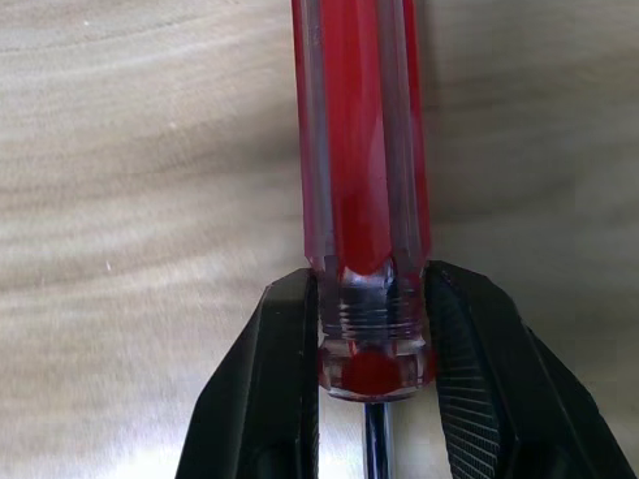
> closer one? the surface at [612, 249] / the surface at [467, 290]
surface at [467, 290]
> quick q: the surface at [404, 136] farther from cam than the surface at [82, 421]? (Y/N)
N
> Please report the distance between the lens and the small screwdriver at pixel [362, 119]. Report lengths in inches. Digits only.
3.5
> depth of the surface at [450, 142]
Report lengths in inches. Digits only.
4.3
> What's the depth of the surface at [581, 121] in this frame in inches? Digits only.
4.3
